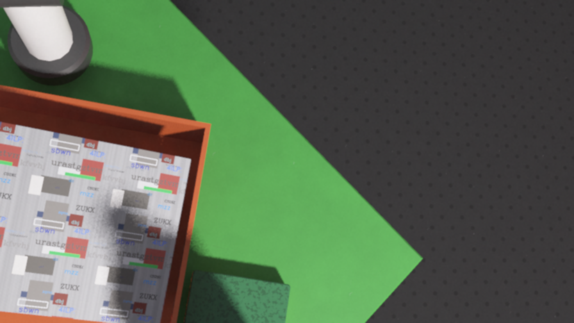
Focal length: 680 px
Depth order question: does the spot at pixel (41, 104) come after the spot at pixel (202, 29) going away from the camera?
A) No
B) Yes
A) No
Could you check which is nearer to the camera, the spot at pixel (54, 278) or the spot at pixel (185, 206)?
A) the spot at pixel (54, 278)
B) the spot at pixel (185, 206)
A) the spot at pixel (54, 278)
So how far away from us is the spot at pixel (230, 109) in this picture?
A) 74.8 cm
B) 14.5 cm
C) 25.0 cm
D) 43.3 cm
A) 74.8 cm
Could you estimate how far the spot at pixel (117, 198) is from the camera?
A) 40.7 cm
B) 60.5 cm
B) 60.5 cm
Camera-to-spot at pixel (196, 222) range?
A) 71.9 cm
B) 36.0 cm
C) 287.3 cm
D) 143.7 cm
A) 71.9 cm
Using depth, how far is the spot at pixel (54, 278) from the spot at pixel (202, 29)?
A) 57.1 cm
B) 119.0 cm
B) 119.0 cm
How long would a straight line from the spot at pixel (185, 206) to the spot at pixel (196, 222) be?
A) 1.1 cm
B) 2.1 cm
B) 2.1 cm
